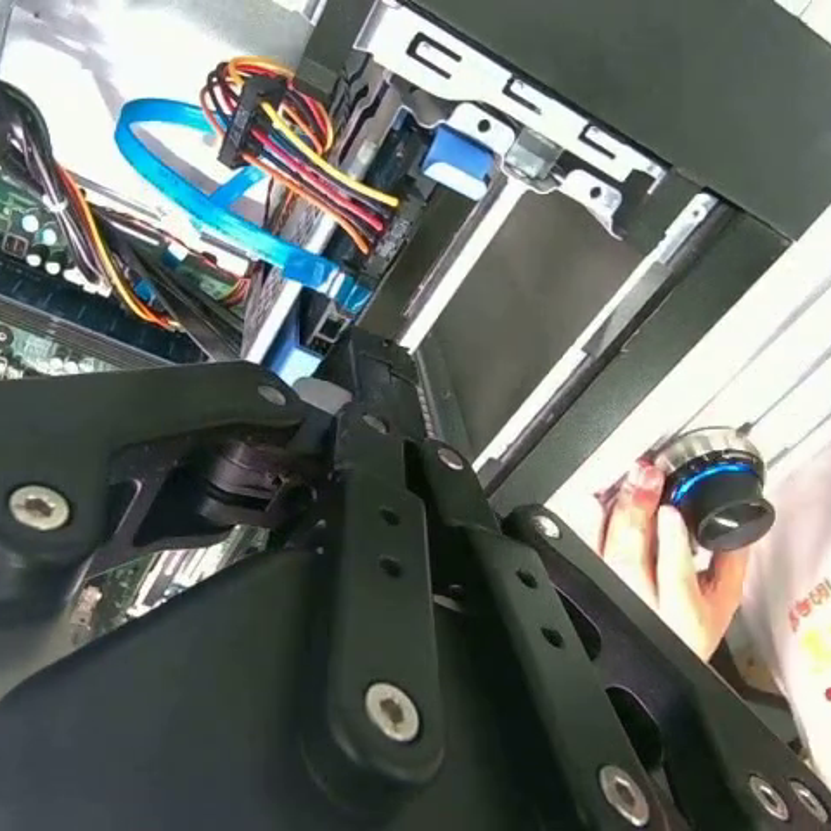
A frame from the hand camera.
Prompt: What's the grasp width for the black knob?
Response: 61 millimeters.

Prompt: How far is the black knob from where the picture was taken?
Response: 419 millimeters.

